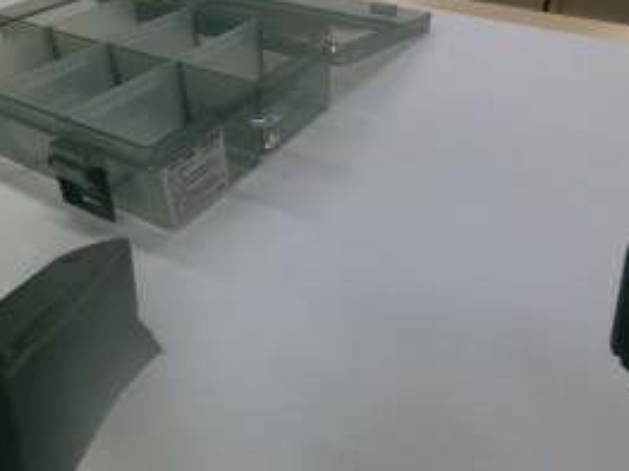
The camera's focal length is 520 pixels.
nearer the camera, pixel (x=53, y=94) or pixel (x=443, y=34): pixel (x=53, y=94)
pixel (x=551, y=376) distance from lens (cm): 15.7
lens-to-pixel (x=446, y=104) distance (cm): 28.8
